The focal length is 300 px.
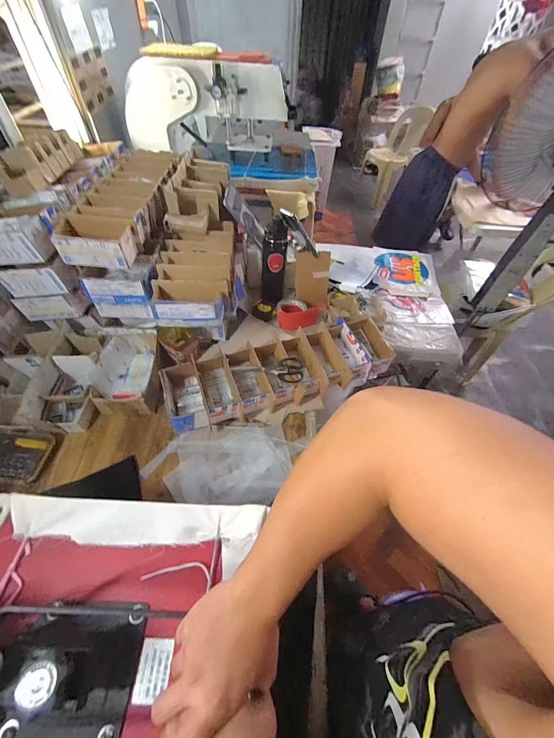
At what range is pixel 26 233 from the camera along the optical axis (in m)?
0.680

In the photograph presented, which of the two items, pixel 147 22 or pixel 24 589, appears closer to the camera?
pixel 24 589

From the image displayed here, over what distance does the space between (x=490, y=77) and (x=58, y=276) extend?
200.7cm

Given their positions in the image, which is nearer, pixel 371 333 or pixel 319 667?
pixel 319 667

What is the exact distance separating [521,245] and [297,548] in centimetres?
118.5

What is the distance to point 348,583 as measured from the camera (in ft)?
2.004

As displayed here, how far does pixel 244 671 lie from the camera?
27.6 cm

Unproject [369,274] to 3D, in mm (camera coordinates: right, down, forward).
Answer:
(364, -370, 1179)

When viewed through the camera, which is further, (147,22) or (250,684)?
(147,22)

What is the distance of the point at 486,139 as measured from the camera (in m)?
1.615

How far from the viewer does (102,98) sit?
1.242 m

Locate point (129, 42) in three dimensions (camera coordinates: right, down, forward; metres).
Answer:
(-0.695, -1.541, 1.420)

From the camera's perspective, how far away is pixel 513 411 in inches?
73.33

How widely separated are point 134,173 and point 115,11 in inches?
39.98

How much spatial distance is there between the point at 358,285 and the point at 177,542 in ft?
3.205

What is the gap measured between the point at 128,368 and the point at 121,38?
5.258 feet

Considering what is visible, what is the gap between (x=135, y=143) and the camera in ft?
4.329

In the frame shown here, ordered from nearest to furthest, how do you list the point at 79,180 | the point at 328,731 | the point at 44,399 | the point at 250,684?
the point at 250,684
the point at 328,731
the point at 44,399
the point at 79,180

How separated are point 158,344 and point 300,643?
0.765 metres

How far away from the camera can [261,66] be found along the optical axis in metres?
1.158

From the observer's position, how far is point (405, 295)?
1.158 metres

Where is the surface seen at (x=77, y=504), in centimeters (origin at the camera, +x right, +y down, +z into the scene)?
(-32.2, 22.0, 48.7)

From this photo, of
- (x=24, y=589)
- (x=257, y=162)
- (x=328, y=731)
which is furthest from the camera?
(x=257, y=162)
